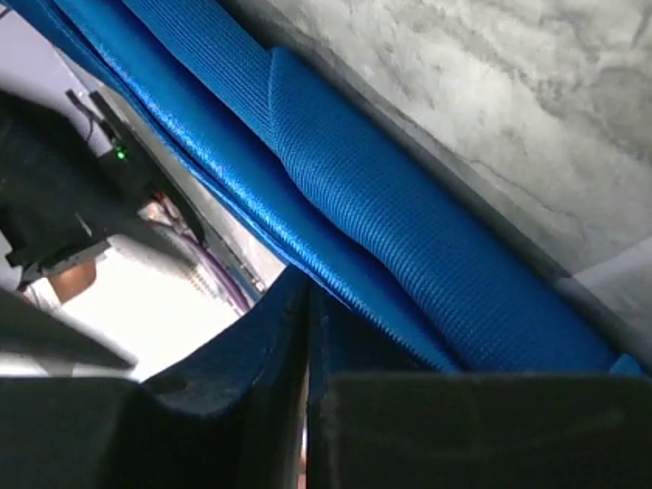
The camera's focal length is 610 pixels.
Relative to the camera, the spot at [582, 83] sits at a depth of 0.048 m.
Seen from the camera, the spot at [643, 320] lies at a depth of 0.063 m.
From the viewpoint of this photo, the spot at [252, 24] is 0.104 m away.
From the camera's viewpoint, the closer of the spot at [586, 13] and the spot at [412, 79] is the spot at [586, 13].
Seen from the camera, the spot at [545, 250] lies at a depth of 0.070 m.
